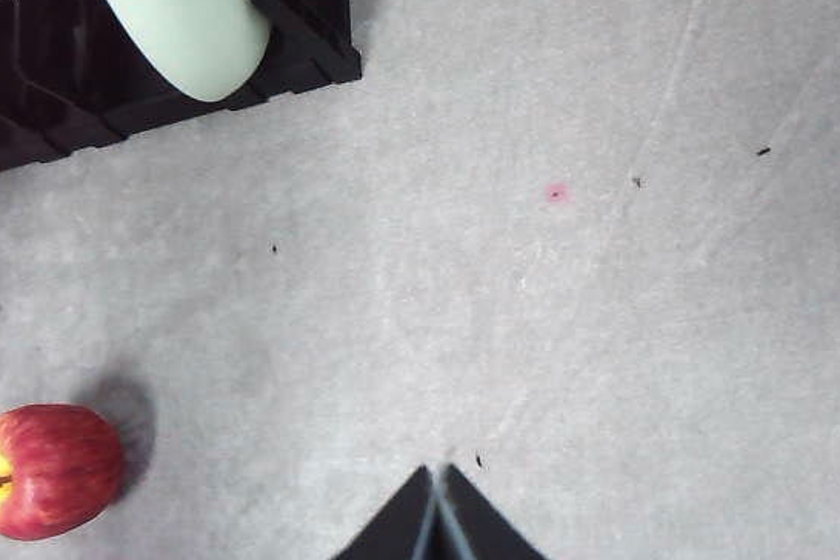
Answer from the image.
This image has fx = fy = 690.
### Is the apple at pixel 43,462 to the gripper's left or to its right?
From the hand's current position, the apple at pixel 43,462 is to the left.

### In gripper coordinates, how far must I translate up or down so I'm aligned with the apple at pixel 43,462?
For the arm to point straight at the apple at pixel 43,462, its up/down shift in the gripper frame is 11.2 cm down.

